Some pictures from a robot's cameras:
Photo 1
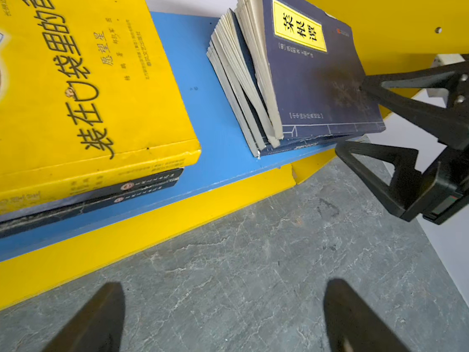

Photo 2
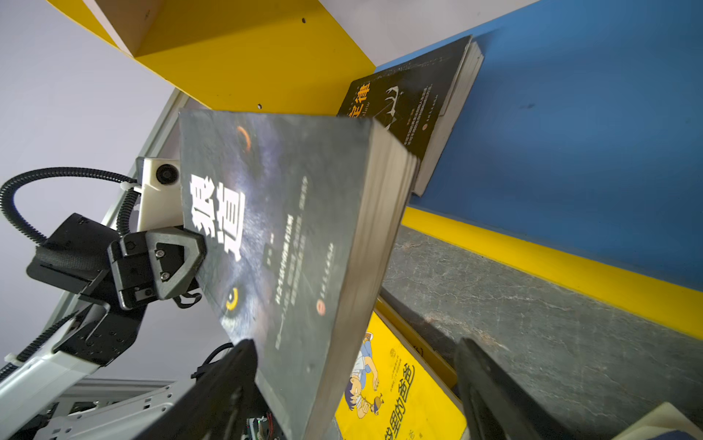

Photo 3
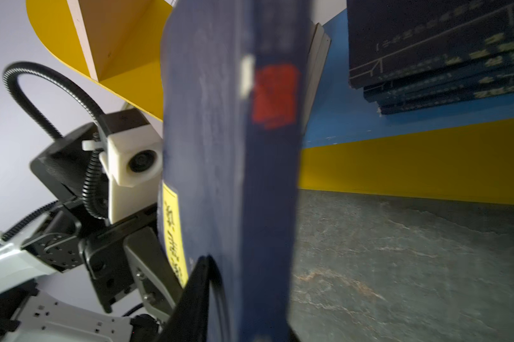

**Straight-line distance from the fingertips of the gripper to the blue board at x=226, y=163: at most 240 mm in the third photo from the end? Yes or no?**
yes

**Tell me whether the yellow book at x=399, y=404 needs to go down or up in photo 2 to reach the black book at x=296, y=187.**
up

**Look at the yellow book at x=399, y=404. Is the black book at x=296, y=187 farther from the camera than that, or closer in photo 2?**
closer

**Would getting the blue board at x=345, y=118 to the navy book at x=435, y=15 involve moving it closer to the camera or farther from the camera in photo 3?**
closer

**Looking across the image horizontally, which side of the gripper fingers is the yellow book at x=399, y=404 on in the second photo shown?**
right

